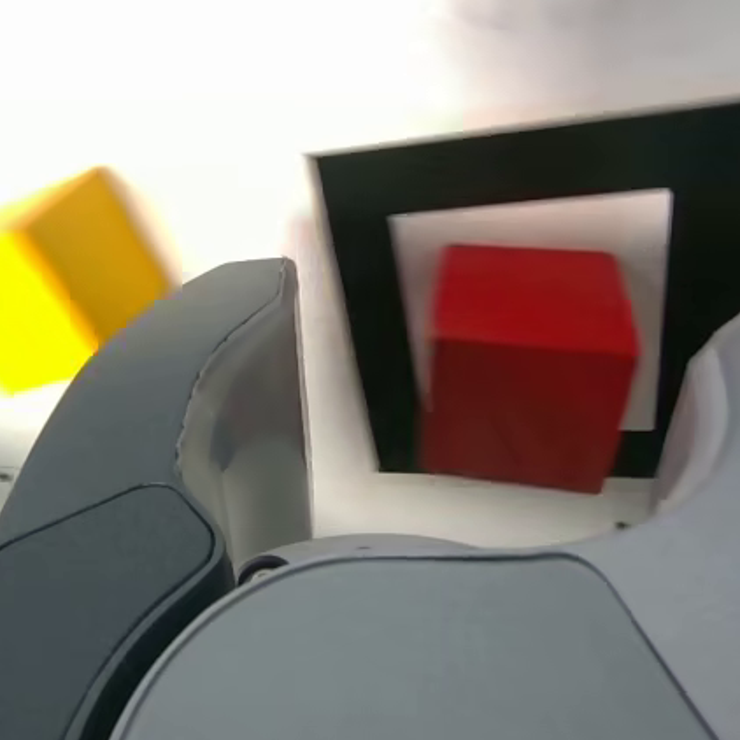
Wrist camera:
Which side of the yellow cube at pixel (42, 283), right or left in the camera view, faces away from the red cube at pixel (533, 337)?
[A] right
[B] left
B

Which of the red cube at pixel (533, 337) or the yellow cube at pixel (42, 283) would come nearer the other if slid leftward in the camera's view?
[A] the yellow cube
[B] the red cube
B

